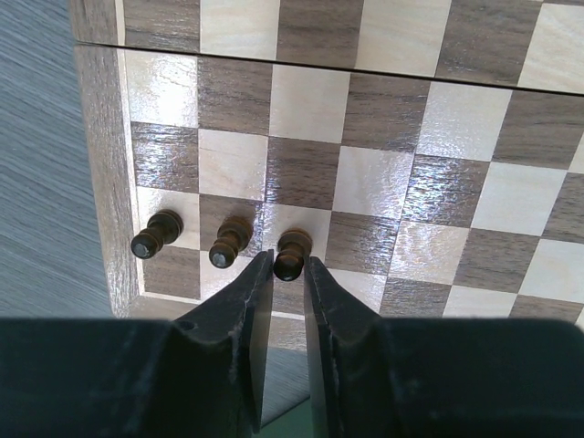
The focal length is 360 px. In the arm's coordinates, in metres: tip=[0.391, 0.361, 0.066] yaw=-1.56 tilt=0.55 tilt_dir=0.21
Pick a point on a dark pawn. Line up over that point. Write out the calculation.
Dark pawn: pixel (165, 225)
Where the gripper would land: (286, 261)
Offset right in the picture ≈ -0.056 m
Offset up in the picture ≈ 0.009 m
Picture right, in the arm's axes = (cos(yaw), sin(yaw)) = (cos(-1.56), sin(-1.56)) = (0.011, -1.000)
Picture up, in the arm's axes = (-sin(yaw), cos(yaw)) = (1.000, 0.011)
Move = offset right × picture right + offset up × picture up = -0.056 × (0.011, -1.000) + 0.009 × (1.000, 0.011) = (0.008, 0.056) m
New position = tip + move = (0.391, 0.361) + (0.008, 0.056) = (0.399, 0.417) m
Distance to move = √(0.008² + 0.056²) = 0.057 m
Lined up before the move (within 0.02 m)? 0.057 ≥ 0.02, so no
